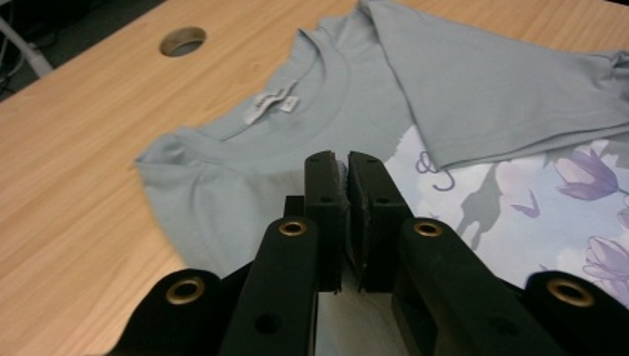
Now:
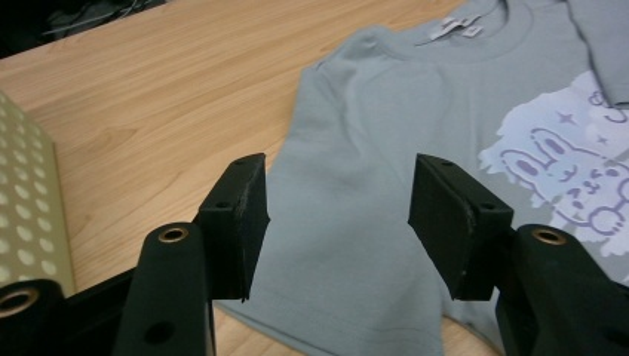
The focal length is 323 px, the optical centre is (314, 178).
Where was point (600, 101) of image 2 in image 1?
[427, 165]
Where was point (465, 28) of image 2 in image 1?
[282, 102]
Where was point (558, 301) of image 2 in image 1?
on the gripper
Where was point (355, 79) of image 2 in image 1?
[164, 205]
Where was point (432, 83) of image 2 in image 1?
[249, 191]
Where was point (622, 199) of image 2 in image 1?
hidden
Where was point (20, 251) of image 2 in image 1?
out of view
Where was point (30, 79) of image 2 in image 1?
out of view
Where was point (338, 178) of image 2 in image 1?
out of view
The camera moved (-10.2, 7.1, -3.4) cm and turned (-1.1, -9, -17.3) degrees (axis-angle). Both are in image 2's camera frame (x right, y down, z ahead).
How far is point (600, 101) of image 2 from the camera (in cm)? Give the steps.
Same point in image 1: (427, 165)
Lens distortion: small
With the camera's turn undone = (427, 165) rotated by (1.1, 9, 17.3) degrees = (487, 202)
Shift in x = 487 − 600 = -113 px
Pixels from centre = 487 − 314 = 173 px
Depth = (focal length × move right − pixels from centre × move ahead) / shift = (323 × (-10.2) − 173 × (-3.4)) / (-113) = (-3294.6 − (-588.2)) / (-113) = -2706.4 / (-113) = 24.0 cm
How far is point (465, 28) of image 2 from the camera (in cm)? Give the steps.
Same point in image 1: (282, 102)
Lens distortion: small
With the camera's turn undone = (282, 102) rotated by (1.1, 9, 17.3) degrees = (357, 97)
Shift in x = 357 − 465 = -108 px
Pixels from centre = 357 − 314 = 43 px
Depth = (focal length × move right − pixels from centre × move ahead) / shift = (323 × (-10.2) − 43 × (-3.4)) / (-108) = (-3294.6 − (-146.2)) / (-108) = -3148.4 / (-108) = 29.2 cm
